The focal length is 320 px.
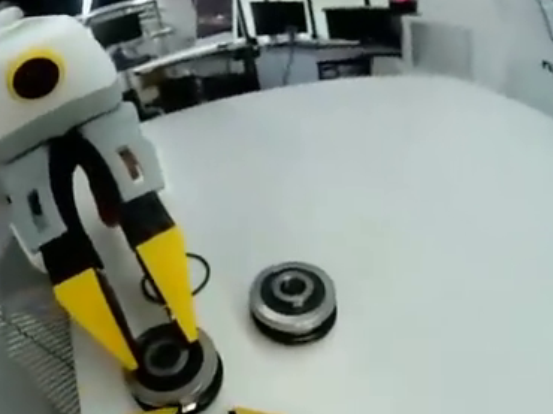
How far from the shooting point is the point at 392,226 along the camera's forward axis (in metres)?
0.22

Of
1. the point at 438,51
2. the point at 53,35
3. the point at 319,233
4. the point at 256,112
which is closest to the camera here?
the point at 53,35

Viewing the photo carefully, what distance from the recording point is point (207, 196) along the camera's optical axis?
10.52 inches

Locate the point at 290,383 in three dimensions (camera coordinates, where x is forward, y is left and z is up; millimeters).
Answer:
(122, -9, -76)

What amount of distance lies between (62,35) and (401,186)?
266 millimetres

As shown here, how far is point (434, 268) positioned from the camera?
7.08 inches

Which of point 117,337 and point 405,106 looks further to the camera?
point 405,106

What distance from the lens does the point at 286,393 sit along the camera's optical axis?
0.388ft

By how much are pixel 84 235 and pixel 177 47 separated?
487.1cm

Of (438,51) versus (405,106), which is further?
(438,51)

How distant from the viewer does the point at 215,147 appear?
1.211 ft

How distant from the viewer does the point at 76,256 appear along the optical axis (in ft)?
0.37

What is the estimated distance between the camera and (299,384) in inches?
4.79

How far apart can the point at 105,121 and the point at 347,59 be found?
2.18 metres

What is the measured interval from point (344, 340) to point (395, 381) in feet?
0.11

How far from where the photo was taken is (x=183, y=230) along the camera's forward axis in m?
0.23

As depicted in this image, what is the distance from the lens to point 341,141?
36.3 cm

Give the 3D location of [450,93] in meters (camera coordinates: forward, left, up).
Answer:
(0.668, -0.446, 0.291)

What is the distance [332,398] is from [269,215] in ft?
0.47

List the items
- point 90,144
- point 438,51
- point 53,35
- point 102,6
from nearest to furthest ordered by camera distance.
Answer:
point 53,35, point 90,144, point 438,51, point 102,6

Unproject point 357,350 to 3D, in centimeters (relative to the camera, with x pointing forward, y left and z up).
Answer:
(13.5, -4.1, -6.5)

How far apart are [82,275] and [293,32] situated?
2.76m

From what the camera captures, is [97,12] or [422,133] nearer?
[422,133]
